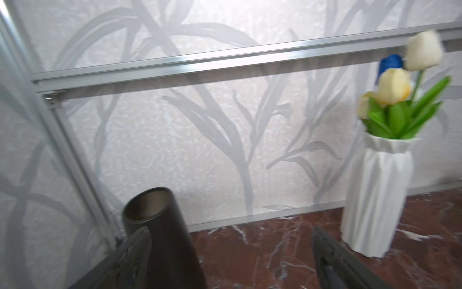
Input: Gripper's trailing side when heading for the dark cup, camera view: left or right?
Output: right
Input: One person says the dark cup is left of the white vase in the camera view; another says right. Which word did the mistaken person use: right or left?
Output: right
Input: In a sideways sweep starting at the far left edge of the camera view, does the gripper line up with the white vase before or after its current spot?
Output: after
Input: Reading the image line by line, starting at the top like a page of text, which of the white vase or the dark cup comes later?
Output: the dark cup
